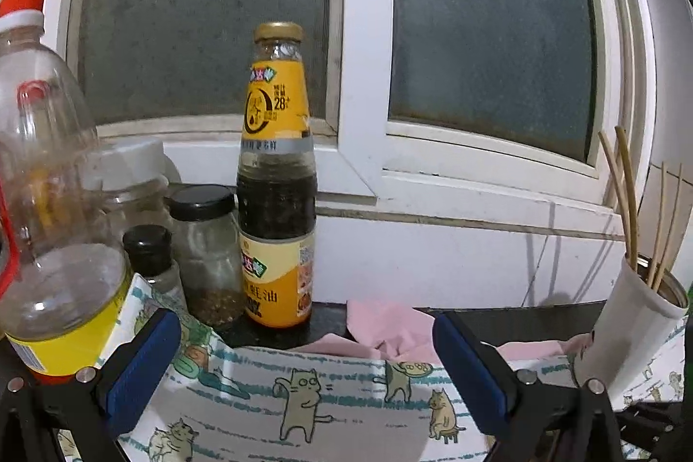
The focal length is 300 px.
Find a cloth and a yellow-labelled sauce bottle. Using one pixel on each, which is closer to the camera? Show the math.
Cloth: at (306, 410), depth ≈ 17.0 cm
Yellow-labelled sauce bottle: at (277, 192), depth ≈ 19.9 cm
Compare the depths: 17.0 < 19.9
Closer to the camera: cloth
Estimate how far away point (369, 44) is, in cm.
21.0
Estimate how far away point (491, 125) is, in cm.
28.6
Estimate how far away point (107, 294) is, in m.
0.141
